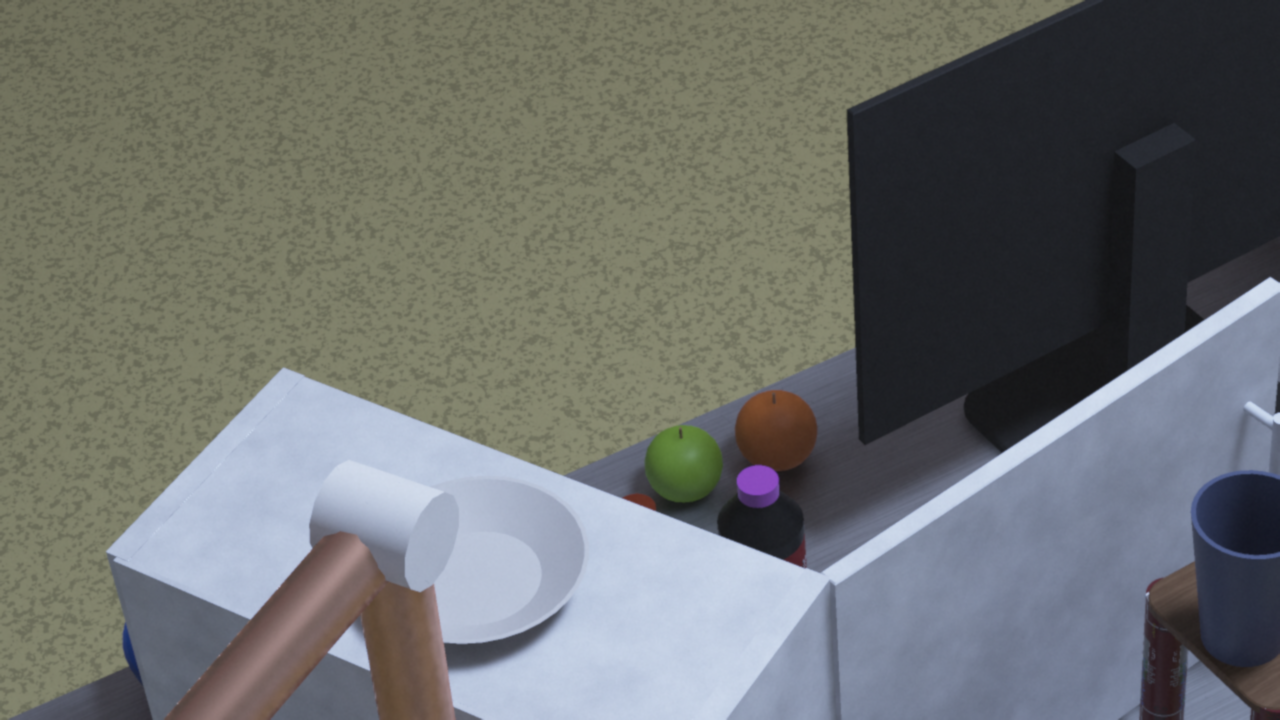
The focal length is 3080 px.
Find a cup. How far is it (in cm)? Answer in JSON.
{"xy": [1238, 566], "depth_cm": 180.2}
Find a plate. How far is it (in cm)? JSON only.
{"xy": [508, 558], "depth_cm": 190.3}
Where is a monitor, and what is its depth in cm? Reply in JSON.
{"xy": [1056, 206], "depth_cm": 223.4}
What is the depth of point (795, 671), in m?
1.874
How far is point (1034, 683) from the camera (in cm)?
209.5
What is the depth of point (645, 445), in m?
2.446
